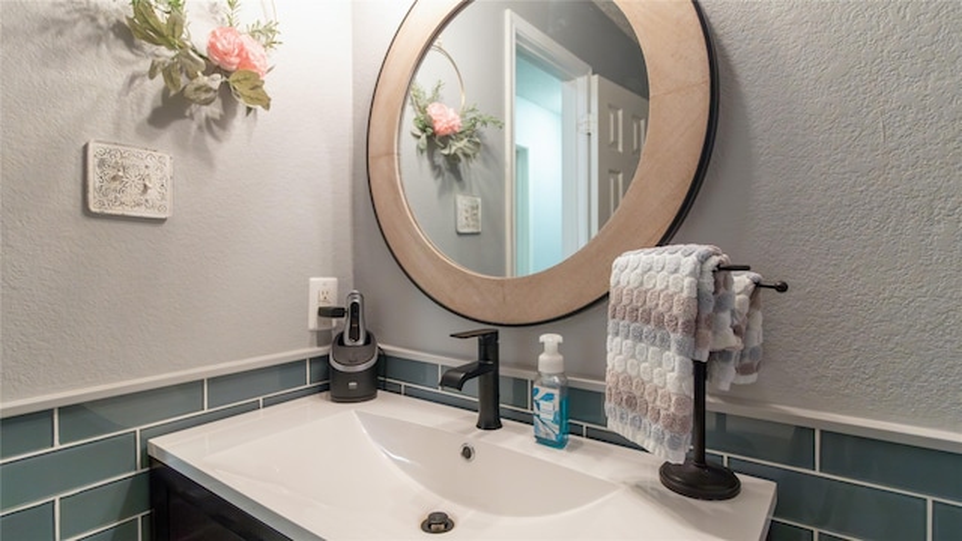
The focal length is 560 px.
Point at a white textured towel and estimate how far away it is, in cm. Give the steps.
Position in the image: (666, 340)
Edges: (644, 447), (686, 245)
Size in pixels = √((686 - 644)² + (447 - 245)²) = 206 px
Physical size ≈ 25.2 cm
Distance = focal length · physical size / size in pixels = 560 · 25.2 / 206 = 68.5 cm
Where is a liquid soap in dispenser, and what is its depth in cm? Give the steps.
Position in the image: (550, 395)
Edges: (550, 334), (553, 447)
Size in pixels = √((553 - 550)² + (447 - 334)²) = 113 px
Physical size ≈ 17.6 cm
Distance = focal length · physical size / size in pixels = 560 · 17.6 / 113 = 87.2 cm
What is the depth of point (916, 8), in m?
0.676
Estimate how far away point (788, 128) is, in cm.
75.0
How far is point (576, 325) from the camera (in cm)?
92.6
